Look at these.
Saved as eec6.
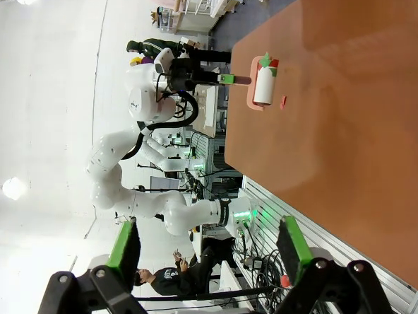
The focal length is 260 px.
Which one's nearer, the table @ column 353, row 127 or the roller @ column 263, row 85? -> The table
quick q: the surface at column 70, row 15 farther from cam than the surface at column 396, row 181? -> Yes
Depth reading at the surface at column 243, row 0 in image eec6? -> Around 2.97 m
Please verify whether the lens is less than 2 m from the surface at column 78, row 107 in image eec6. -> No
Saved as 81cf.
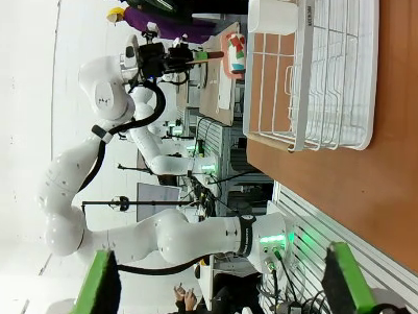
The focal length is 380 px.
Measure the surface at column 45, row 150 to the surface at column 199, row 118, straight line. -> Around 1.77 m
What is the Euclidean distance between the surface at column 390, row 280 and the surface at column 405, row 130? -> Around 0.30 m
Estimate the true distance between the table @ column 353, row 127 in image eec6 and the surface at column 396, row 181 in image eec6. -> Around 0.15 m
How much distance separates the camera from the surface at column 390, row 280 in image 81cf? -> Around 0.63 m
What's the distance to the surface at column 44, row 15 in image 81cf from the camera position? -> Around 3.36 m
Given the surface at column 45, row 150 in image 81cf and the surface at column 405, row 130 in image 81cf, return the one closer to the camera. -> The surface at column 405, row 130 in image 81cf
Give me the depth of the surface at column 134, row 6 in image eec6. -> Around 3.34 m
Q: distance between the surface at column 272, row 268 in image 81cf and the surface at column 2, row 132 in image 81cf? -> Around 3.32 m
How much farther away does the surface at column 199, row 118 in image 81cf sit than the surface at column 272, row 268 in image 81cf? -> Around 1.70 m
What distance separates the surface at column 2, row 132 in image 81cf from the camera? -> Around 3.44 m
